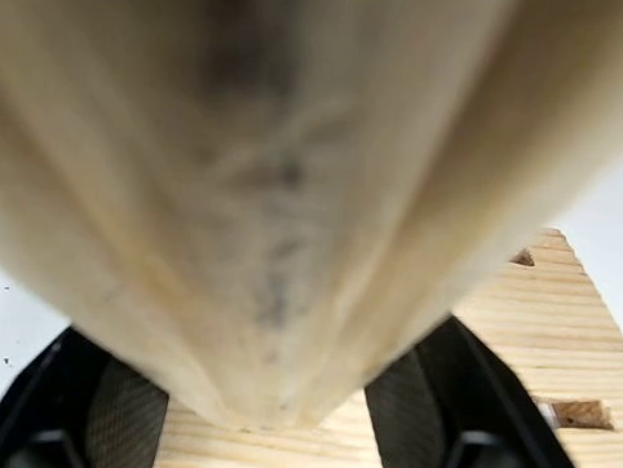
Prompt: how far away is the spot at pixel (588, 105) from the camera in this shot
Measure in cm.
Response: 6.6 cm

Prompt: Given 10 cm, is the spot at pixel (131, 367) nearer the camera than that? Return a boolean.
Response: true

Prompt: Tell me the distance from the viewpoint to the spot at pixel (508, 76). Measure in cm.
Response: 5.6 cm

